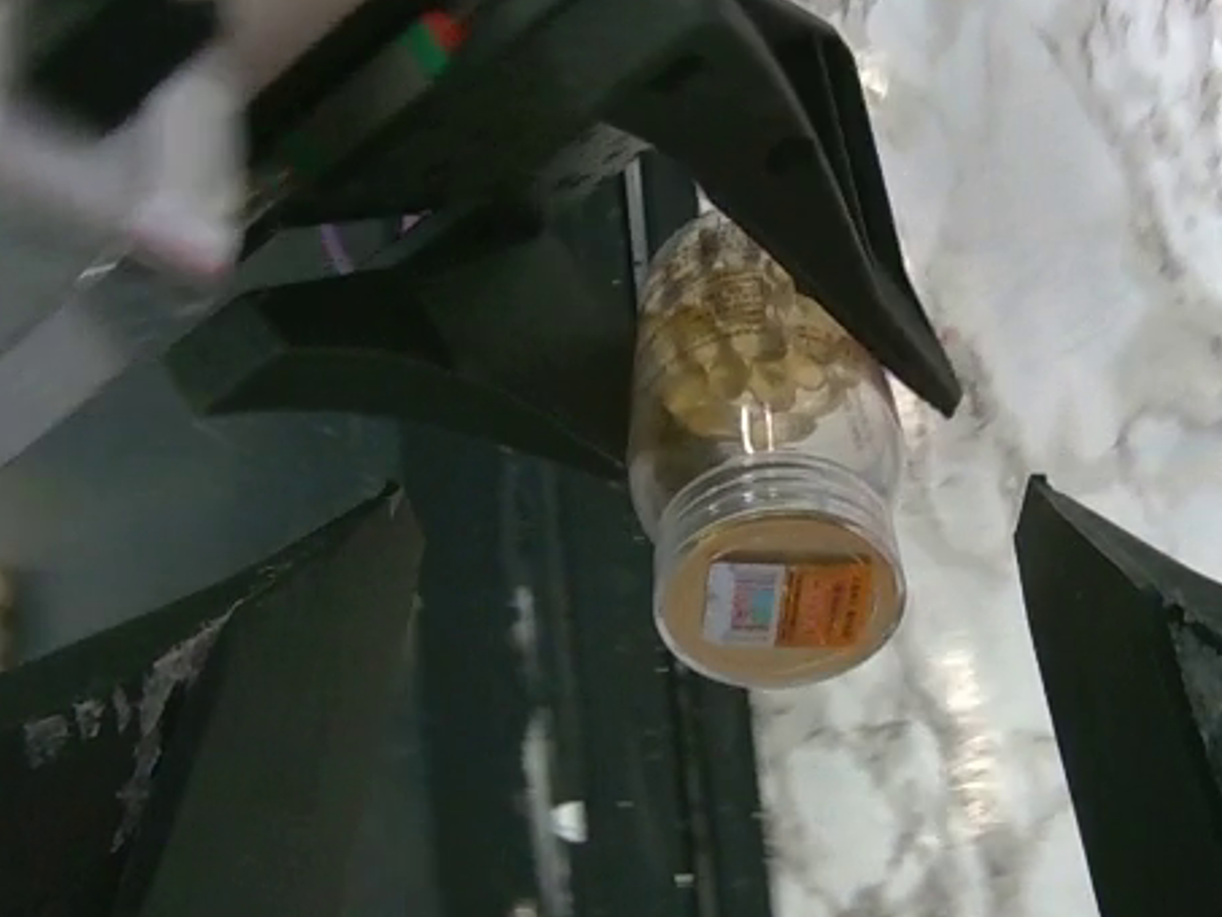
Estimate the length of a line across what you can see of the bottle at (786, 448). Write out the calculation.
True span ≈ 4.9 cm
Edges: (627, 454), (899, 445)
Span in the image = √((899 - 627)² + (454 - 445)²) = 272 px
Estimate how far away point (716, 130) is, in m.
0.147
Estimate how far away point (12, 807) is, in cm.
6.7
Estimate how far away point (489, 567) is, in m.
0.456
